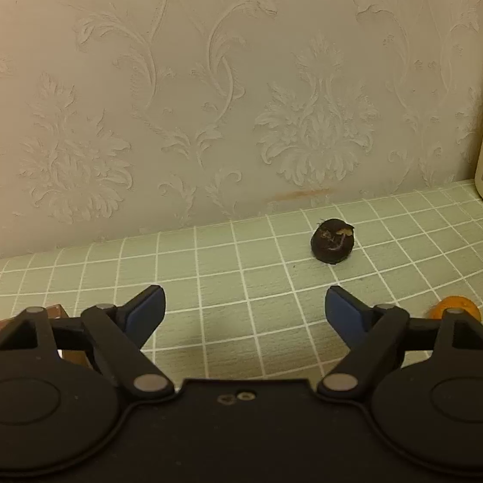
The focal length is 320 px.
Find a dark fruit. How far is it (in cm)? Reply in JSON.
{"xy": [333, 243], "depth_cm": 26.6}
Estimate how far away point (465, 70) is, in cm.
30.3
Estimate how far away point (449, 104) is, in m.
0.33
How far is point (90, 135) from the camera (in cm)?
28.1
